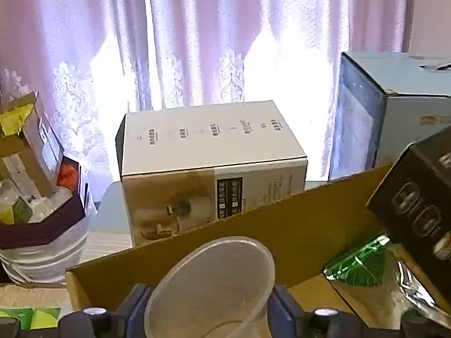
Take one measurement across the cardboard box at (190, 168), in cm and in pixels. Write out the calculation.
Real span ≈ 17.6 cm
Endpoints: (121, 181), (301, 148)
Apparent span = √((301 − 121)² + (181 − 148)²) = 183 px
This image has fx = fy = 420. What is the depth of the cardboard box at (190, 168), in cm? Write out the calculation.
Distance from the camera = focal length × real span ÷ apparent span = 420 × 17.6 ÷ 183 = 40.4 cm
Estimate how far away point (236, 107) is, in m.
0.475
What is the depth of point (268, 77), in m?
1.345
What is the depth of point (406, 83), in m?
0.370
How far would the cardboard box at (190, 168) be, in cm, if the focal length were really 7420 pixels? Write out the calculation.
Distance from the camera = focal length × real span ÷ apparent span = 7420 × 17.6 ÷ 183 = 713.6 cm
